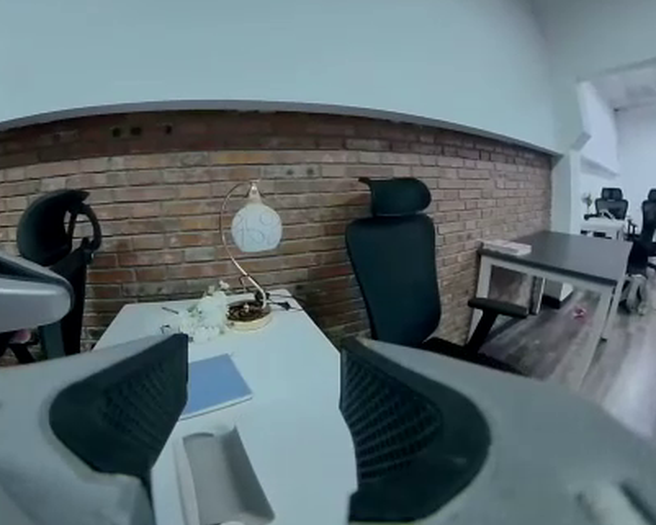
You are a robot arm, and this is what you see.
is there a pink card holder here no
Who's closer to the camera, the white table at column 311, row 376 or the spot at pixel column 174, row 349? the spot at pixel column 174, row 349
